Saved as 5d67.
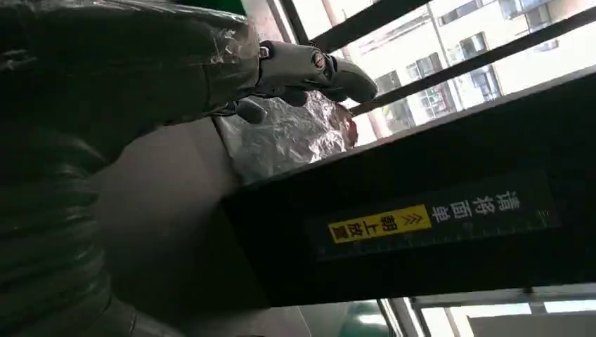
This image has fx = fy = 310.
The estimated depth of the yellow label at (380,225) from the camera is 10.0 inches.
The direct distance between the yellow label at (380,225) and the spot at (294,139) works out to 7.5 inches.
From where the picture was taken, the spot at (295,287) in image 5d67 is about 12.4 inches away.
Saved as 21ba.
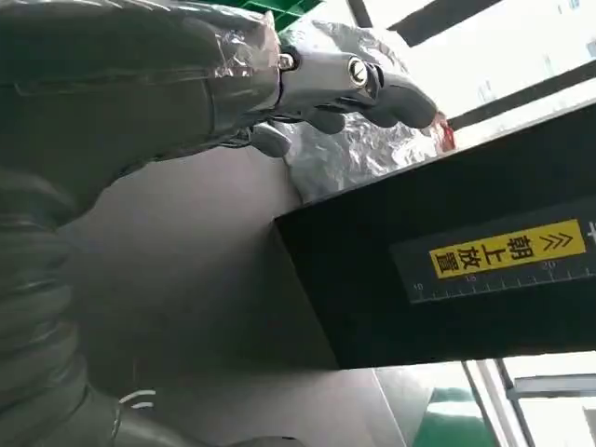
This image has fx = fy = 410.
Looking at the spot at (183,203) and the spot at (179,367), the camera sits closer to the spot at (179,367).
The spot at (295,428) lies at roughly 10.8 inches from the camera.
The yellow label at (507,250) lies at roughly 9.0 inches from the camera.
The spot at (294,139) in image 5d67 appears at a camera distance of 16.0 inches.
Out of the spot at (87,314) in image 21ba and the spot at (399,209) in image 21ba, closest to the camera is the spot at (87,314) in image 21ba.
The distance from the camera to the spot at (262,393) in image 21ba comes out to 10.4 inches.
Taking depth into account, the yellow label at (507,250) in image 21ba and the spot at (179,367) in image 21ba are 7.8 inches apart.
